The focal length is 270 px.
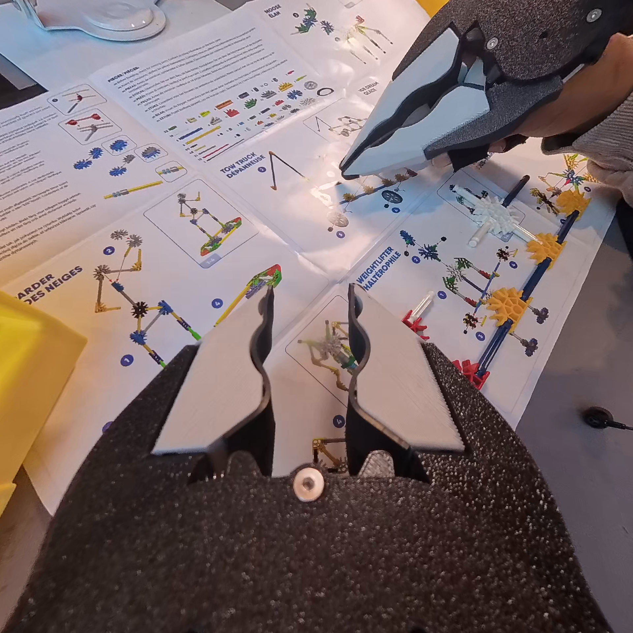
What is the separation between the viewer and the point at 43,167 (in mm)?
194

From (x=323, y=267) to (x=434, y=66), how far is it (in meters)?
0.149

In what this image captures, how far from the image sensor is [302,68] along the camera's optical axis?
28.4cm

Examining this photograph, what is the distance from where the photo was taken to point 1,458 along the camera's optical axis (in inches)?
3.94

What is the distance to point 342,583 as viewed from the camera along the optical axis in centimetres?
4.1

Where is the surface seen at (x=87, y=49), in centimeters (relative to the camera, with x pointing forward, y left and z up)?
(25.2, 21.7, 25.3)

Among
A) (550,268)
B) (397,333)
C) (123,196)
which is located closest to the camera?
(397,333)

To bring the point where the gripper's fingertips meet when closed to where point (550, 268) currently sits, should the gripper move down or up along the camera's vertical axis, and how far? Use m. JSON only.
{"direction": "up", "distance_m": 0.025}

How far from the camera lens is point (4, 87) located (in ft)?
0.730

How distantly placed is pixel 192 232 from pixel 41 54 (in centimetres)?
24.3

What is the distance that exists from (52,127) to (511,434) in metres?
0.345

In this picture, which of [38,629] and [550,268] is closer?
[38,629]

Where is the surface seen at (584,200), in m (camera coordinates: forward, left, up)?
(0.252, -0.254, 0.109)

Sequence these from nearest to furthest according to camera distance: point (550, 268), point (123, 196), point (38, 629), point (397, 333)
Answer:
1. point (38, 629)
2. point (397, 333)
3. point (123, 196)
4. point (550, 268)

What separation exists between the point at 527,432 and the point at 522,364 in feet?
0.146

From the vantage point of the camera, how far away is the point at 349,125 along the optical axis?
0.261 meters

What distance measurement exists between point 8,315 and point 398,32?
46.3 cm

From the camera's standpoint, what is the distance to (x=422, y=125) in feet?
0.592

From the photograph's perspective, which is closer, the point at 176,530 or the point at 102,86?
the point at 176,530

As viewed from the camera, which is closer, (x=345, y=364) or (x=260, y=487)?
(x=260, y=487)

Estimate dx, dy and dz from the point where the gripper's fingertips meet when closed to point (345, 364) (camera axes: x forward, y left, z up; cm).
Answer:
(1.4, -1.8, -4.4)

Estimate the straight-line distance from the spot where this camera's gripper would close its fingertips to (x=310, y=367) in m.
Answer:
0.047

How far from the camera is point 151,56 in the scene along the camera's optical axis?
0.257 metres

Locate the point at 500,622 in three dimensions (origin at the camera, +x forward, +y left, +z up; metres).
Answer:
(0.037, -0.026, -0.043)

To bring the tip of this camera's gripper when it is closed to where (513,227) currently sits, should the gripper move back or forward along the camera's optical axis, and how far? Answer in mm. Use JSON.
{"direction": "forward", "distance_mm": 73}

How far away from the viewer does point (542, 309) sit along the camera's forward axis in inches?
7.98

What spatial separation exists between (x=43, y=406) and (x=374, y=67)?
415 mm
